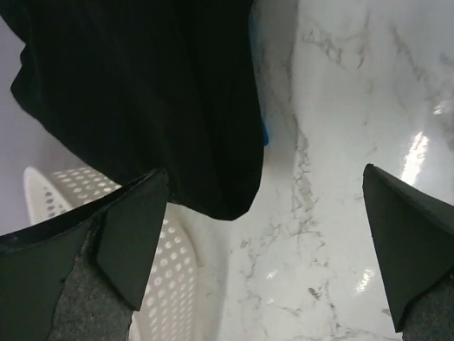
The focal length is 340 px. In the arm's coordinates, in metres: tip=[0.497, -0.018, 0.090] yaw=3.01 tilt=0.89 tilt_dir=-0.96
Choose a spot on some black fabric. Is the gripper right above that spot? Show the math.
Black fabric: at (127, 13)
Spot straight below the gripper: (345, 138)
Offset right in the image: about -0.078 m
Offset up in the image: about 0.071 m
Image right, in the arm's axes = (cos(yaw), sin(yaw)) = (cos(3.01), sin(3.01)) = (-0.991, 0.131)
Image up, in the arm's axes = (-sin(yaw), cos(yaw)) = (-0.131, -0.991)
Move = offset right * image right + offset up * image up = -0.078 * (-0.991, 0.131) + 0.071 * (-0.131, -0.991) = (0.068, -0.081) m
New position = tip + move = (0.497, -0.018) + (0.068, -0.081) = (0.565, -0.099) m
Distance to move = sqrt(0.068^2 + (-0.081)^2) = 0.106 m
Lined up (within 0.02 m)? 0.106 >= 0.02, so no
